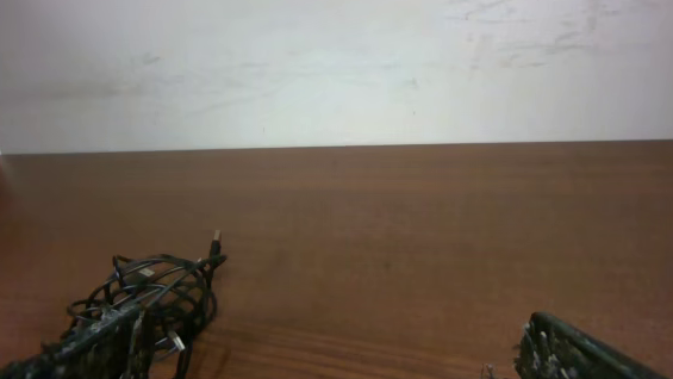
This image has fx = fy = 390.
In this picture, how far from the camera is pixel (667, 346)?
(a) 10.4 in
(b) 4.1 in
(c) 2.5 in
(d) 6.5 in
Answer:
(a)
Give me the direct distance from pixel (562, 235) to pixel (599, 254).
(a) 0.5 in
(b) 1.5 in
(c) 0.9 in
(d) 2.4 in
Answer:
(b)
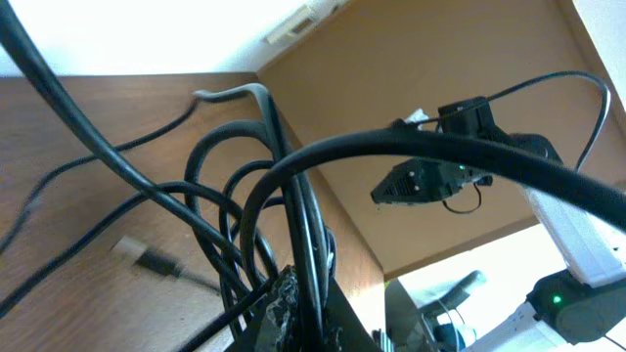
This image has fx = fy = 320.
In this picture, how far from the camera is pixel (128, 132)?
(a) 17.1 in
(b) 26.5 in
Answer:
(a)
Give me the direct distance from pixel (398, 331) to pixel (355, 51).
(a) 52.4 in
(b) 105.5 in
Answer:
(b)
